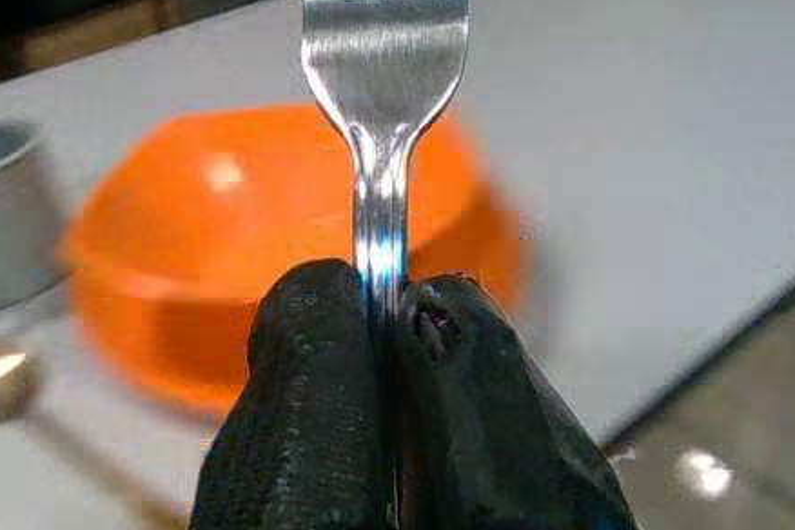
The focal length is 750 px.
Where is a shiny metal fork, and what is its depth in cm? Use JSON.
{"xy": [385, 8], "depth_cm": 11.4}
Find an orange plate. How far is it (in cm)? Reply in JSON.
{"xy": [229, 198], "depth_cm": 39.7}
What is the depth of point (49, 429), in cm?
30.4
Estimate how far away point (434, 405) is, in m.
0.067
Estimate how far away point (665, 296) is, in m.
0.329
